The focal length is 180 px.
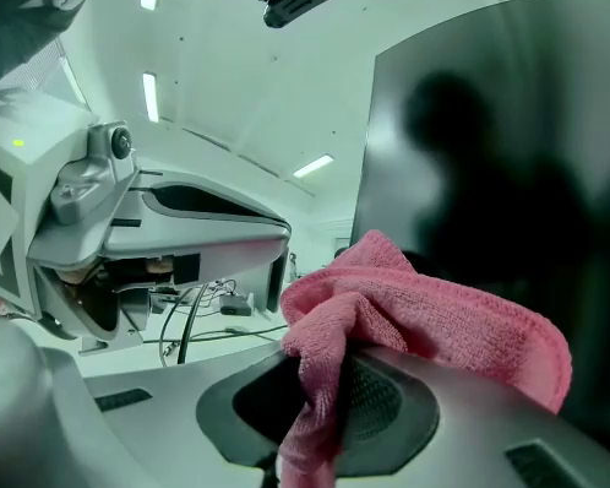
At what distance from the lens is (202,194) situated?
4.78 inches

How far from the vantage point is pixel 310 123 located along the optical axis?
2.893m

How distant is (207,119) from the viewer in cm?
316.2

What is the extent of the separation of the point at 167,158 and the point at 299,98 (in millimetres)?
3075

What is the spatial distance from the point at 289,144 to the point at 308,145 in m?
0.388

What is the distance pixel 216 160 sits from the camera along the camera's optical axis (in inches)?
157.90

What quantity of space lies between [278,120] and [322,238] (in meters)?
3.203

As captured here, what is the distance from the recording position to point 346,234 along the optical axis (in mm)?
4616

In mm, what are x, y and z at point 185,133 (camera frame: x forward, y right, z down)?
(3566, -2778, -2545)

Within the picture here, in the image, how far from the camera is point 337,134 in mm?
3011

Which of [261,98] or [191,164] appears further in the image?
[191,164]

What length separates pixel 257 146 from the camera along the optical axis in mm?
3841

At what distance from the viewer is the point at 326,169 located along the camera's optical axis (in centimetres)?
421.8

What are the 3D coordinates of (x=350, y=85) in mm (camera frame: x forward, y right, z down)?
(1986, 569, -2115)

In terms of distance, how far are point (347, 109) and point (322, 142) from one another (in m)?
0.963

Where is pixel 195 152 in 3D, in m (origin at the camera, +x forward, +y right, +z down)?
(3.733, -2.529, -2.086)

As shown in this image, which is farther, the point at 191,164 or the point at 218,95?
the point at 191,164

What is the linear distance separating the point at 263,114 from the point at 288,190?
2400 millimetres

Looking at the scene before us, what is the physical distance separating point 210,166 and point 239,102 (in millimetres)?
1771

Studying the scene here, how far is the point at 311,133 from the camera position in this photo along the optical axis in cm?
313.3
